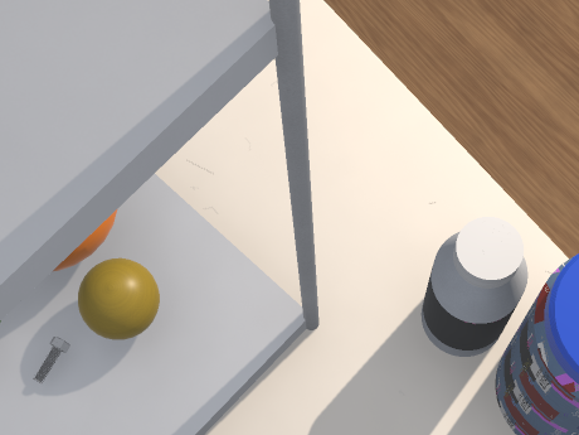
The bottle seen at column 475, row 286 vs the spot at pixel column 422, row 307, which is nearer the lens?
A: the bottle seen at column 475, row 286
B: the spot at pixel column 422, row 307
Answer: A
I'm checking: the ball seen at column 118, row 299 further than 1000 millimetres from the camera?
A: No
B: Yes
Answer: A
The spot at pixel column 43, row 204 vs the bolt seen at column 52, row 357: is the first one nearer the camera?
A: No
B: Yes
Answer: B
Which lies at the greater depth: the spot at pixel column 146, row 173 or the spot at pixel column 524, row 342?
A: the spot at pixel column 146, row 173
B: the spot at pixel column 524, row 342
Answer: B
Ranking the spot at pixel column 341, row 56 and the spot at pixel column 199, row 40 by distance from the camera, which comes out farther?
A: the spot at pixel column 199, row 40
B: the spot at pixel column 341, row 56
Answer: B
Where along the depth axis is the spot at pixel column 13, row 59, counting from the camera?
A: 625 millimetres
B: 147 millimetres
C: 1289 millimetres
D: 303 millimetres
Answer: D
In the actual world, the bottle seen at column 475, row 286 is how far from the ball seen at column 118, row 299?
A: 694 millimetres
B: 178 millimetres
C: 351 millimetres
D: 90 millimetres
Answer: B
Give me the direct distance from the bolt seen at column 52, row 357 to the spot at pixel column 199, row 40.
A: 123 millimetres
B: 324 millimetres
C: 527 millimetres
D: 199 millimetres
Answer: B
